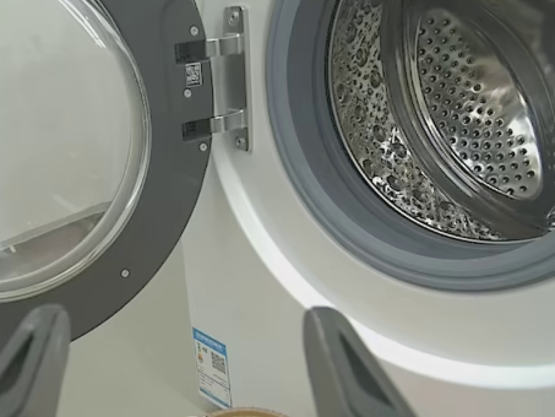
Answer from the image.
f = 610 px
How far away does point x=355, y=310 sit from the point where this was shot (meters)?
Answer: Somewhere near 0.589 m.
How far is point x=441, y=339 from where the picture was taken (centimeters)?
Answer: Looks like 53.9 cm.
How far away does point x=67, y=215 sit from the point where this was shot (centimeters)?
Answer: Around 50.2 cm.
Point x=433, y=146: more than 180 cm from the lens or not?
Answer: No
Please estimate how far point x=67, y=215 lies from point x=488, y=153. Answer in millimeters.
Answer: approx 534 mm
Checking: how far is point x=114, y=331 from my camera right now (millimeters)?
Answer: Around 961 mm.
